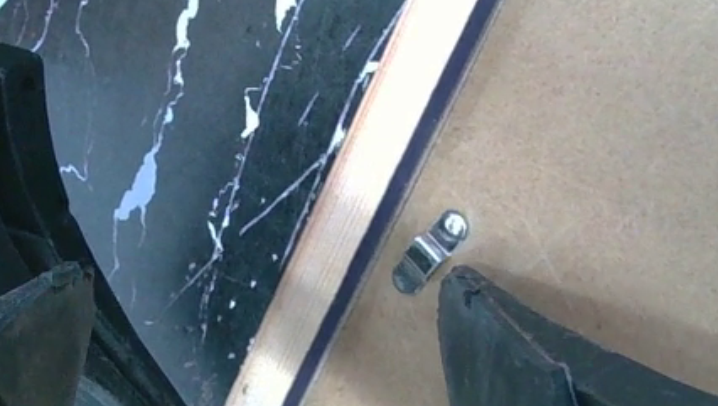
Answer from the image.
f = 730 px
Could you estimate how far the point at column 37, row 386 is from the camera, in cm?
Around 11.3 centimeters.

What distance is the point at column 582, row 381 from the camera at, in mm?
Around 87 millimeters.

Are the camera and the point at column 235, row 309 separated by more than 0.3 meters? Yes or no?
No.

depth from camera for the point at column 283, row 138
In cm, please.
Around 19.6 centimeters.

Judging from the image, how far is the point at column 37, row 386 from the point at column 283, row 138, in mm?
Around 100 millimeters.

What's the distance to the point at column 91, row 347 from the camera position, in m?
Around 0.171 meters.

